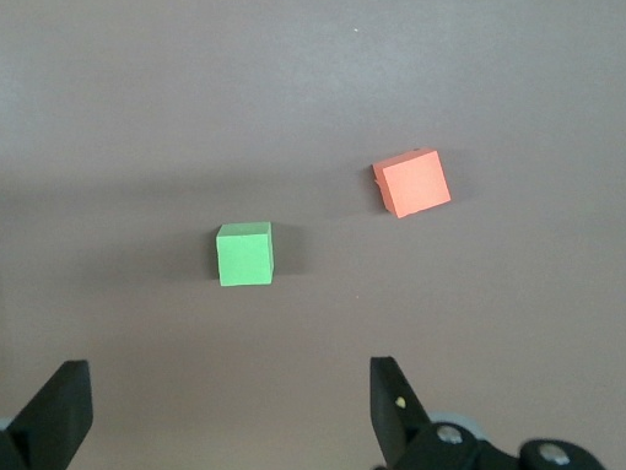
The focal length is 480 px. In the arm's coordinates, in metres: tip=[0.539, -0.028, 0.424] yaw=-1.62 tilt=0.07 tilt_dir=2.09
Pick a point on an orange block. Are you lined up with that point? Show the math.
Orange block: pixel (411, 178)
Where the gripper would land: (272, 186)
Offset right in the image ~ 0.153 m
Offset up in the image ~ 0.017 m
Image right, in the arm's axes = (cos(yaw), sin(yaw)) = (cos(-1.62), sin(-1.62)) = (-0.049, -0.999)
Image up, in the arm's axes = (-sin(yaw), cos(yaw)) = (0.999, -0.049)
Move = offset right * image right + offset up * image up = 0.153 * (-0.049, -0.999) + 0.017 * (0.999, -0.049) = (0.009, -0.154) m
Target = tip + move = (0.539, -0.028) + (0.009, -0.154) = (0.548, -0.182) m
Distance to move = sqrt(0.009**2 + (-0.154)**2) = 0.154 m
Lined up (within 0.02 m)? 0.154 >= 0.02, so no
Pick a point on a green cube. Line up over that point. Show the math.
Green cube: pixel (244, 254)
Where the gripper would land: (272, 186)
Offset right in the image ~ -0.031 m
Offset up in the image ~ -0.070 m
Image right, in the arm's axes = (cos(yaw), sin(yaw)) = (cos(-1.62), sin(-1.62)) = (-0.049, -0.999)
Image up, in the arm's axes = (-sin(yaw), cos(yaw)) = (0.999, -0.049)
Move = offset right * image right + offset up * image up = -0.031 * (-0.049, -0.999) + (-0.070) * (0.999, -0.049) = (-0.068, 0.034) m
Target = tip + move = (0.539, -0.028) + (-0.068, 0.034) = (0.471, 0.006) m
Distance to move = sqrt((-0.068)**2 + 0.034**2) = 0.076 m
Lined up already (within 0.02 m)? 0.076 >= 0.02, so no
